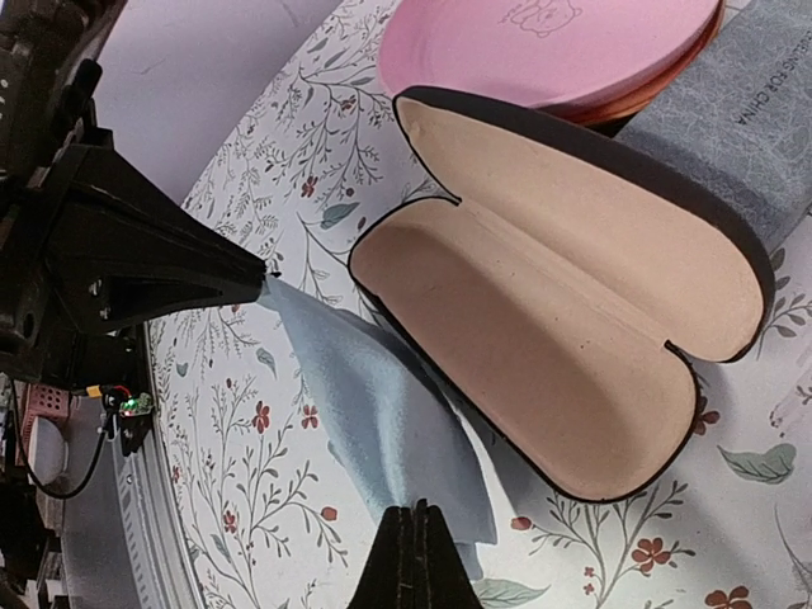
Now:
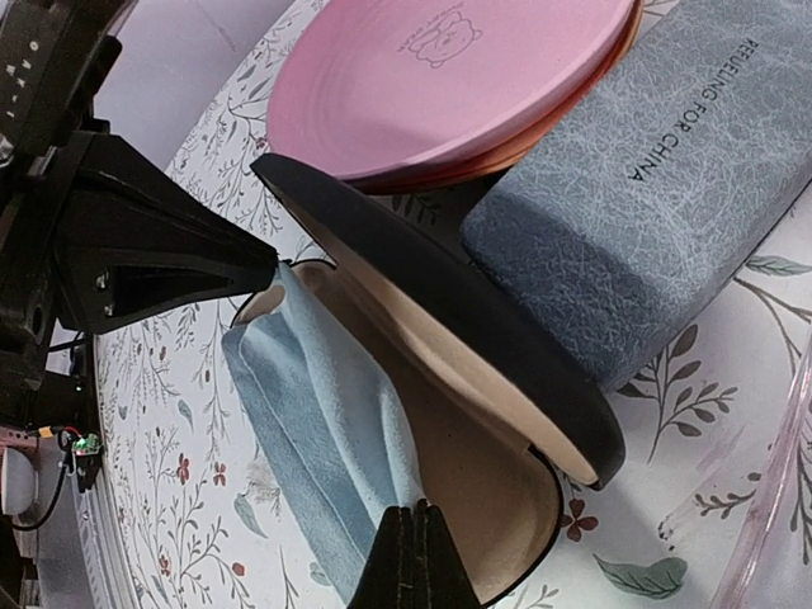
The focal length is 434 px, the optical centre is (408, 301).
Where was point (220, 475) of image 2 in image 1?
[310, 417]
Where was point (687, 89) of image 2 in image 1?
[771, 61]
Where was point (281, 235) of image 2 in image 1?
[379, 185]
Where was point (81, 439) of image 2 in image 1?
[131, 400]
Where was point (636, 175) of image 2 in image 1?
[740, 120]
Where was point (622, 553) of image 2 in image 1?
[741, 443]
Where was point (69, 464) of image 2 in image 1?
[108, 430]
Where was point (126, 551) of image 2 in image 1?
[179, 512]
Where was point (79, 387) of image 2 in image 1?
[129, 349]
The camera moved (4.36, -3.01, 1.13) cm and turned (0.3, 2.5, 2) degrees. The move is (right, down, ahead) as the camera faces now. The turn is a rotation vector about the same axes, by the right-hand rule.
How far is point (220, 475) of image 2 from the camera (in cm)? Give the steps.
Match in image 1: (310, 417)
Lens distortion: too large to triangulate
Estimated depth: about 21.1 cm
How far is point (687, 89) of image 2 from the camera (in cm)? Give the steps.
Match in image 1: (771, 61)
Lens distortion: too large to triangulate
Estimated depth: about 9.4 cm
